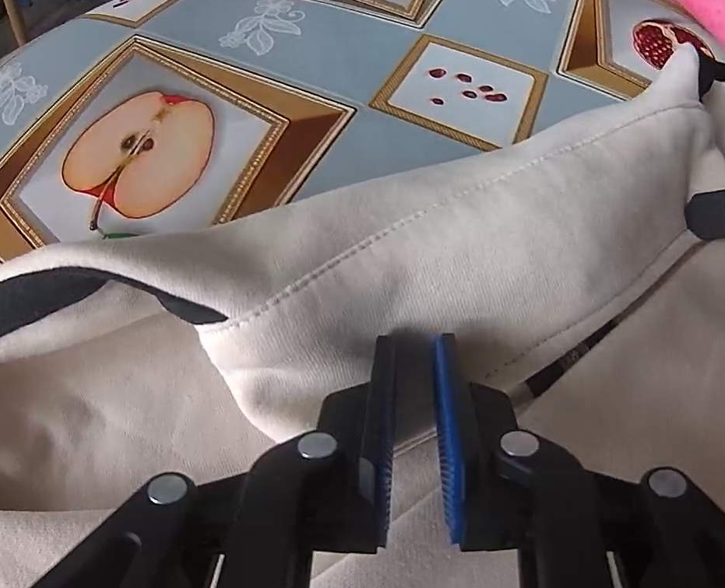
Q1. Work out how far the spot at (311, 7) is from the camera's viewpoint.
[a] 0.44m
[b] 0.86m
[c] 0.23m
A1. c

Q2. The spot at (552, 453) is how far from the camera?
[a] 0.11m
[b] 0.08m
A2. b

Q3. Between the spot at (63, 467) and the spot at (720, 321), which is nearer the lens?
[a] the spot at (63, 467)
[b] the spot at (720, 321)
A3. a

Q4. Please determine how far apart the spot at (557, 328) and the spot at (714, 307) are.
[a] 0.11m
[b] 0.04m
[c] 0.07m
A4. c

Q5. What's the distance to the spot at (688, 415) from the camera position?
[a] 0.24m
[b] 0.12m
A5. b

